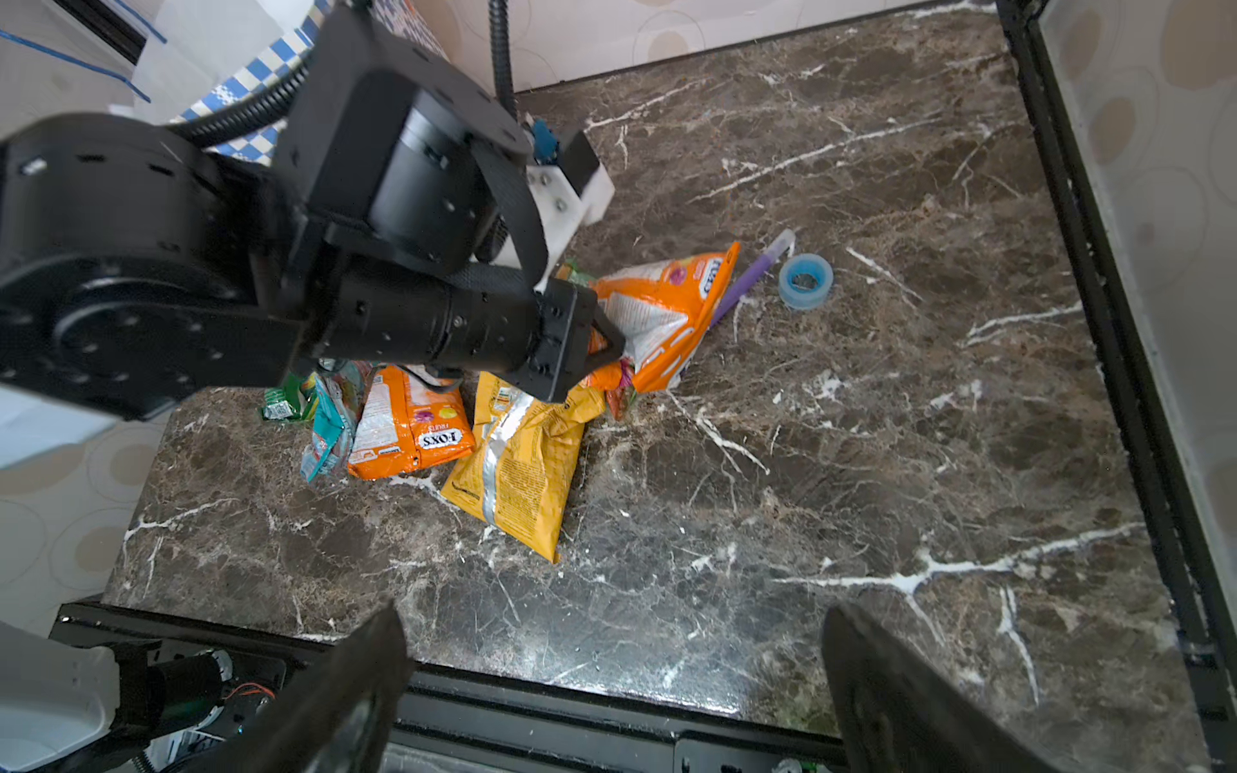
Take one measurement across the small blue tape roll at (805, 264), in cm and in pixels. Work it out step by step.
True span ≈ 5.5 cm
Edge pixels: (803, 310), (808, 253)
Span in pixels = sqrt((808 - 803)^2 + (310 - 253)^2) = 57 px
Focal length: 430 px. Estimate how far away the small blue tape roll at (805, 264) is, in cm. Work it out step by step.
Depth = focal length * true span / span in pixels = 430 * 5.5 / 57 = 41.5 cm
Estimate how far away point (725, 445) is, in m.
0.416
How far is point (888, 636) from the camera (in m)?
0.080
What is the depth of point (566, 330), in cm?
24.4
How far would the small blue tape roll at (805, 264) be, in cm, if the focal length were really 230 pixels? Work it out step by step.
Depth = focal length * true span / span in pixels = 230 * 5.5 / 57 = 22.2 cm
